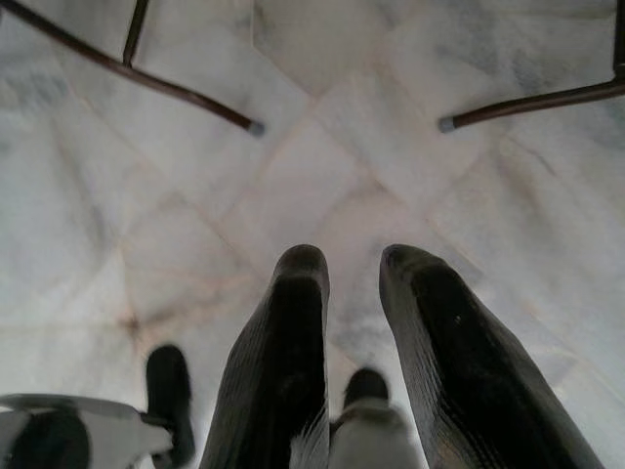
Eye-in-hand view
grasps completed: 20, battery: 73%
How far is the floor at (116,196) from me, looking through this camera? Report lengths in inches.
28.5 inches
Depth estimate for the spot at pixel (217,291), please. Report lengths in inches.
26.7 inches
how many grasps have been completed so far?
20 grasps
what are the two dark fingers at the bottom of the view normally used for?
gripping and picking things up
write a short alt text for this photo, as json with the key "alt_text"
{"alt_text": "two dark gripper fingers above a pale marble-look floor, with thin brown metal legs near the top"}
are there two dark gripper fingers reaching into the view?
yes, there are
